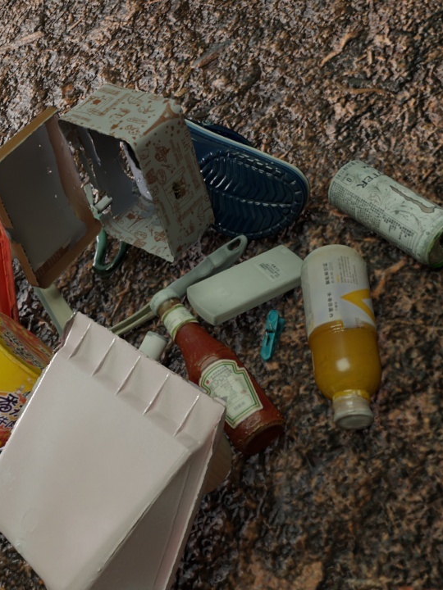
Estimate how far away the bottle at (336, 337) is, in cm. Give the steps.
Edges: (331, 245), (352, 429)
Actual size ≈ 18.4 cm
Size in the image = √((352 − 331)² + (429 − 245)²) = 185 px
Focal length ≈ 750 px
Distance from the camera = focal length × actual size ÷ size in the image = 750 × 18.4 ÷ 185 = 74.6 cm
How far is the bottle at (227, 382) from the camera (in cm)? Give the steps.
Edges: (158, 292), (268, 445)
Actual size ≈ 19.7 cm
Size in the image = √((268 − 158)² + (445 − 292)²) = 188 px
Distance from the camera = focal length × actual size ÷ size in the image = 750 × 19.7 ÷ 188 = 78.6 cm
